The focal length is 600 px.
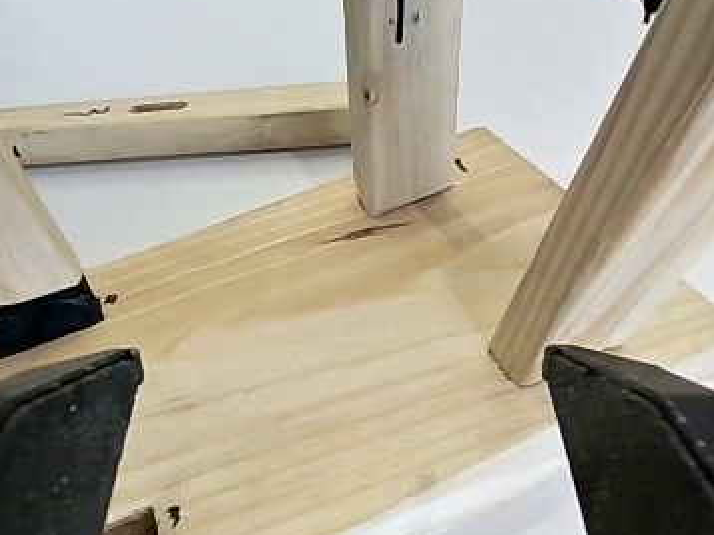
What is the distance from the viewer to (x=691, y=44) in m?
0.099

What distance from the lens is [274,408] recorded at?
171mm

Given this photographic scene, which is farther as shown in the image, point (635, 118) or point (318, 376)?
point (318, 376)

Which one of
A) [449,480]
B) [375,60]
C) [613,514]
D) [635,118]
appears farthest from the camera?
[375,60]

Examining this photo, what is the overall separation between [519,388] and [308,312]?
71 mm

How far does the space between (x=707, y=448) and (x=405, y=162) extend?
7.01 inches

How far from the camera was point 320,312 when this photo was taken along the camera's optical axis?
199mm

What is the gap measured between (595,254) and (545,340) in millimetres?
30

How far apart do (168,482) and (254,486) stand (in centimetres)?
2.4

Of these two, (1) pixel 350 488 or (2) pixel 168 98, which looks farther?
(2) pixel 168 98

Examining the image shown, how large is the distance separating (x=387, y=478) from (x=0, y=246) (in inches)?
5.07

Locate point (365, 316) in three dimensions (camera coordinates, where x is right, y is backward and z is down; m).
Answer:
(0.003, -0.196, 0.016)

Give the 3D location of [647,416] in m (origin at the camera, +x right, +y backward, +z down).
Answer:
(0.034, -0.073, 0.018)

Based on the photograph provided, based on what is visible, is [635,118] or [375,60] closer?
[635,118]

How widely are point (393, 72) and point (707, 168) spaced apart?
0.390 ft

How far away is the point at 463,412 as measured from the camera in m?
0.165

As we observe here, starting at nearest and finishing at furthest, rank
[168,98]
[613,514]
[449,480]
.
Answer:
1. [613,514]
2. [449,480]
3. [168,98]

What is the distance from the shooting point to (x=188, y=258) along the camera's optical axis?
0.228 metres

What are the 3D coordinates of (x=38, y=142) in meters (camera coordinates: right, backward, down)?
(-0.173, -0.331, -0.067)

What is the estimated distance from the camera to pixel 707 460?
0.063 meters

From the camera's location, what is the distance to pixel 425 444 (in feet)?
0.519

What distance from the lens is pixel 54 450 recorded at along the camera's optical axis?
7.3 centimetres

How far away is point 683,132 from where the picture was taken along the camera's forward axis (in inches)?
4.14
